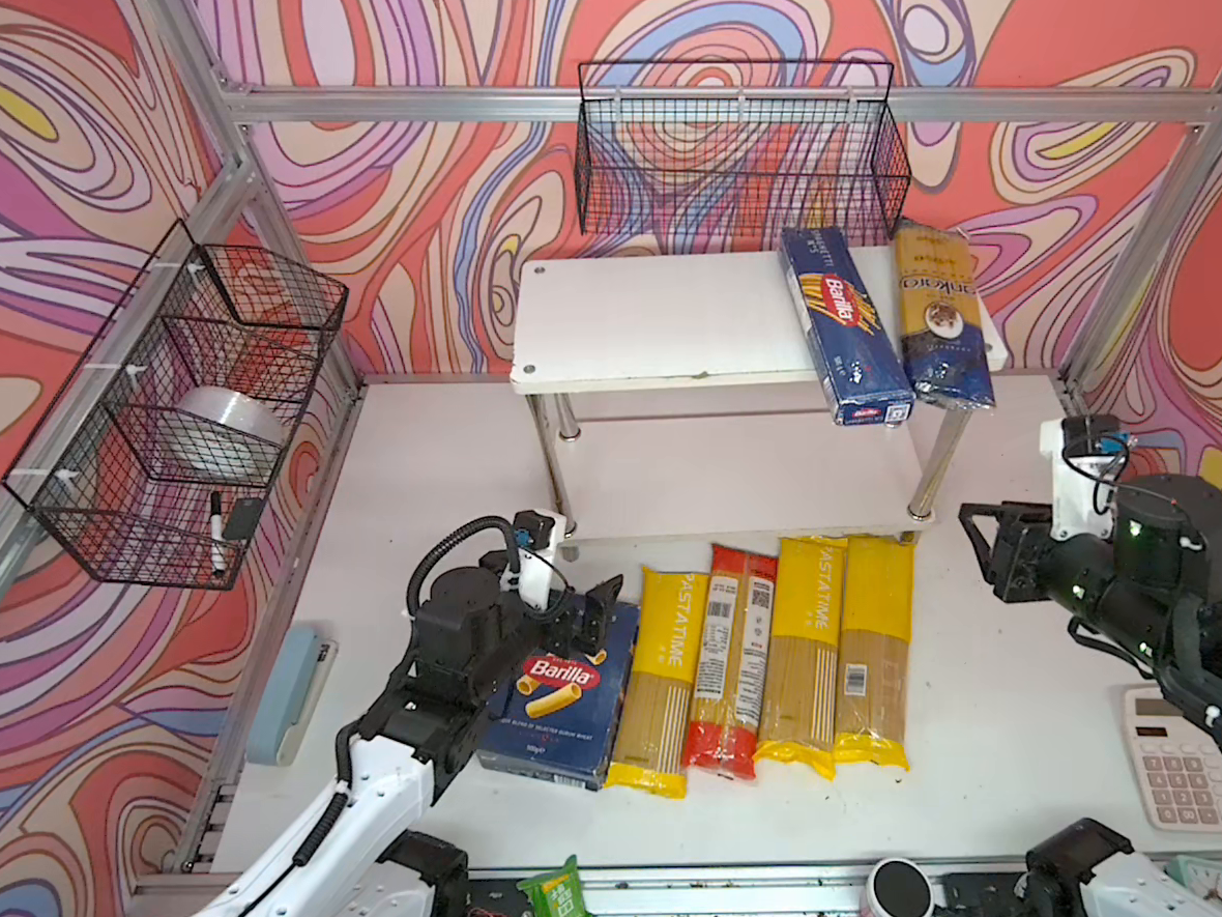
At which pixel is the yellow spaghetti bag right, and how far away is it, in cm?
(878, 603), 97.1 cm
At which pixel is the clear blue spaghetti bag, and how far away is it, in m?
(944, 347), 0.737 m
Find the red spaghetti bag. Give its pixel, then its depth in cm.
(723, 727), 83.9 cm
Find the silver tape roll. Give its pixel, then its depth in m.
(224, 432), 0.707 m
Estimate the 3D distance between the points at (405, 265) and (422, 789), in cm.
79.0
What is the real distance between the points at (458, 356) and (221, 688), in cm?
57.8
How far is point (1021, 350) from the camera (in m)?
1.27
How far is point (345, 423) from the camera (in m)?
1.23
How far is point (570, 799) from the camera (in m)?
0.82
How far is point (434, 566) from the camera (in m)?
0.58
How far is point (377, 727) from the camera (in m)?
0.58
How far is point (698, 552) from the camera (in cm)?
102.8
